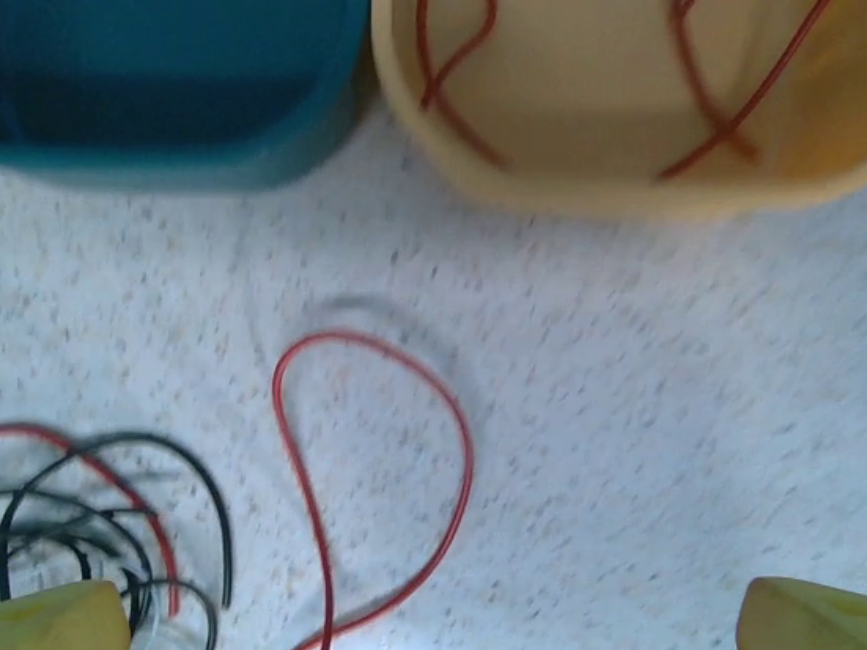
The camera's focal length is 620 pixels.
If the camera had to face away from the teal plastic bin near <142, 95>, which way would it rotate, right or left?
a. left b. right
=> b
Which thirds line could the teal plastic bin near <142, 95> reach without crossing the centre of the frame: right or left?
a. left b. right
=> a
